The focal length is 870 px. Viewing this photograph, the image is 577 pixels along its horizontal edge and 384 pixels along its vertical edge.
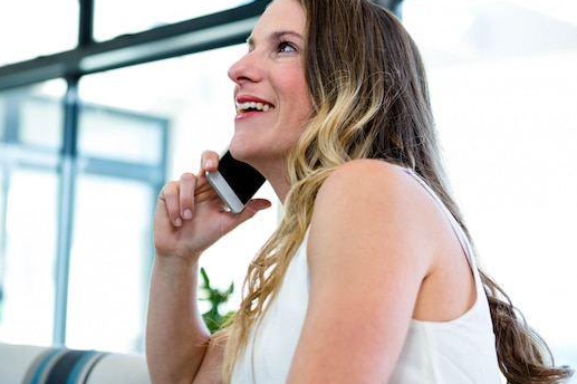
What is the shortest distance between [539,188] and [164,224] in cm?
142

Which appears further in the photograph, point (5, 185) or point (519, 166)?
point (5, 185)

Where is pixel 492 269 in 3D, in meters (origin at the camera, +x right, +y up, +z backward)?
(0.63, -0.24, -2.71)

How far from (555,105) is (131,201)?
7.72 feet

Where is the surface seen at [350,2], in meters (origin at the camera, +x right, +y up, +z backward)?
(0.10, 0.29, -1.32)

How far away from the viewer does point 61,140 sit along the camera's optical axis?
4.29 metres

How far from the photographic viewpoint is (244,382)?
1.15m

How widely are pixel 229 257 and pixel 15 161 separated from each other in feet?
5.47

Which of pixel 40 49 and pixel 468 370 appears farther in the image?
pixel 40 49

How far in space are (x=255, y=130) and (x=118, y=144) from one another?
3.20 m

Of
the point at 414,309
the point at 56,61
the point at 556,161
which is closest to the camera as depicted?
the point at 414,309

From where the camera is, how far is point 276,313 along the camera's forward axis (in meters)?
1.11

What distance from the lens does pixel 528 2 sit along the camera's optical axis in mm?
2642

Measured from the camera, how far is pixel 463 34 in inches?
110

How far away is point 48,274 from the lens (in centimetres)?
428

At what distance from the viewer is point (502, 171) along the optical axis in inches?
105

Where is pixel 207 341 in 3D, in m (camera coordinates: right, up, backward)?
(-0.15, -0.27, -1.57)

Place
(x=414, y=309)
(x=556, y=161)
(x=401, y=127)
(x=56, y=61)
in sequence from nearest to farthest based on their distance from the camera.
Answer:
(x=414, y=309) < (x=401, y=127) < (x=556, y=161) < (x=56, y=61)

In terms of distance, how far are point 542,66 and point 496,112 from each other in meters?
0.19

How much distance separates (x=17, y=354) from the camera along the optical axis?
1.77 meters

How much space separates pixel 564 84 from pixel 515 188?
0.34 m

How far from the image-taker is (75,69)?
4009mm
